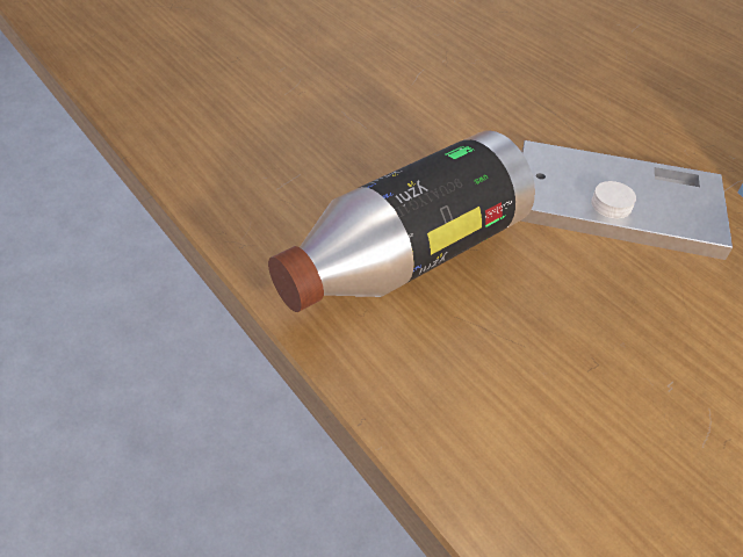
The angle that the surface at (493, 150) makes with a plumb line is 83 deg.
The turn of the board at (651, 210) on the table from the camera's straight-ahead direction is 78 deg.
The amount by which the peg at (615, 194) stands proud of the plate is 0.3 in.
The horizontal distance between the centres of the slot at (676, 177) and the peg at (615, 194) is 2.2 in.
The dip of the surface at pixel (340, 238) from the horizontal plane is 31 deg.
